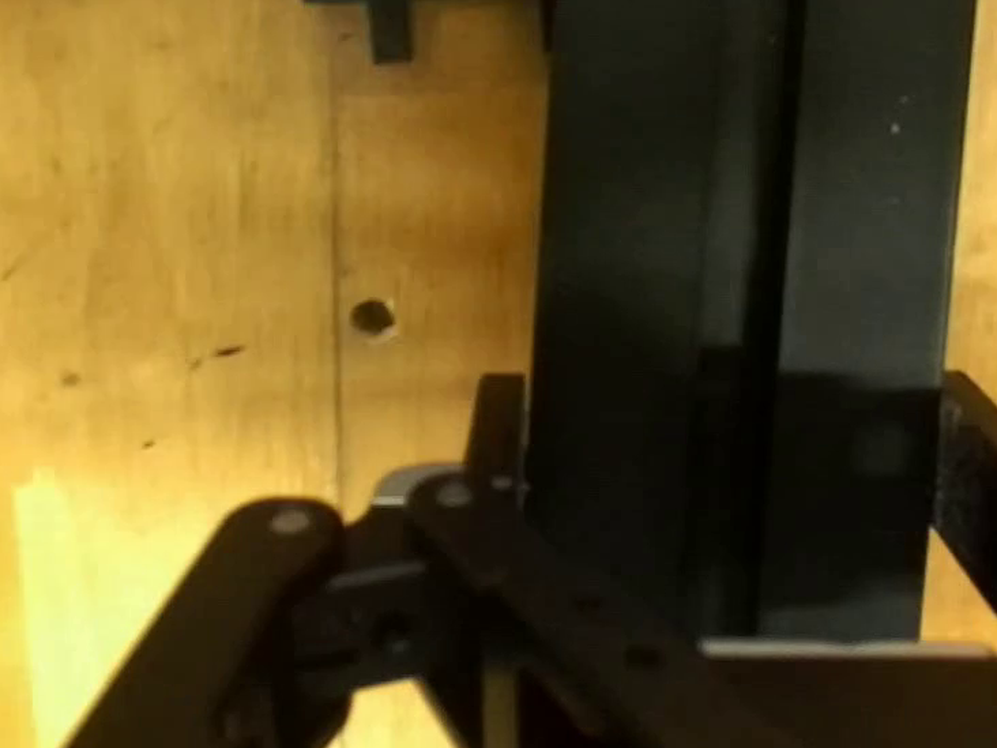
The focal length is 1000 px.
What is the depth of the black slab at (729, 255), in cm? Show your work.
True size ≈ 6.2 cm
Edges: (542, 243), (948, 270)
Size in the image = √((948 − 542)² + (270 − 243)²) = 407 px
Distance = focal length × true size / size in the image = 1000 × 6.2 / 407 = 15.2 cm
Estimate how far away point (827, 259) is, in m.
0.149
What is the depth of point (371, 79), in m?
0.210
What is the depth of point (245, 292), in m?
0.222
